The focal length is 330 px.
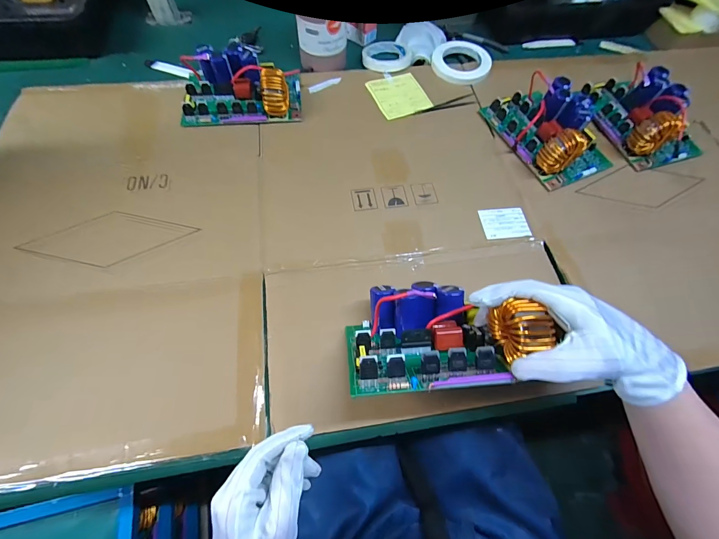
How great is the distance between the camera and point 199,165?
513mm

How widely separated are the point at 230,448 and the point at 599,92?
788mm

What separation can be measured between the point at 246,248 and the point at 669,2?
96.9 centimetres

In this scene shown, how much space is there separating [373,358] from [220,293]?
24.2cm

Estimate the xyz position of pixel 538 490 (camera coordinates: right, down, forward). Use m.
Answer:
(0.222, 0.275, 0.412)

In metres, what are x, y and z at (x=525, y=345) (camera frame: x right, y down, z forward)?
(0.140, 0.064, 0.280)

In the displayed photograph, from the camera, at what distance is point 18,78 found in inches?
23.50

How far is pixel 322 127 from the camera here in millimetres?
558

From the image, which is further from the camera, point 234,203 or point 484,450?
point 234,203

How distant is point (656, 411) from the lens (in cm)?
28.9

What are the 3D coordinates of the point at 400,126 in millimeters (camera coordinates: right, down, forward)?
(71, -246, 567)

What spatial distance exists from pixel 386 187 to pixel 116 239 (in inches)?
15.05

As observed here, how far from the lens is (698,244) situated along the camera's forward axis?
1.640 ft

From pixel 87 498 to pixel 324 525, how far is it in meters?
0.394

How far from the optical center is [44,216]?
44.9 centimetres

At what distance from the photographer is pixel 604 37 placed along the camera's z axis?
2.286 ft

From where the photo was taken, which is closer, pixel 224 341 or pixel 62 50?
pixel 224 341

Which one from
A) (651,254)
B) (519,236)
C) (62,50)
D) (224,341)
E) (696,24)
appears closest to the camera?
(224,341)

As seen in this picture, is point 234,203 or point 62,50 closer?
point 234,203

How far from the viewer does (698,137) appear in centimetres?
59.1

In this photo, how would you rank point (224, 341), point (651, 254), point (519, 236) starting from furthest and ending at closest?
point (651, 254), point (519, 236), point (224, 341)

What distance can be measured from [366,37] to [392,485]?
78.4 cm

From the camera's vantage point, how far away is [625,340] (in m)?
0.270
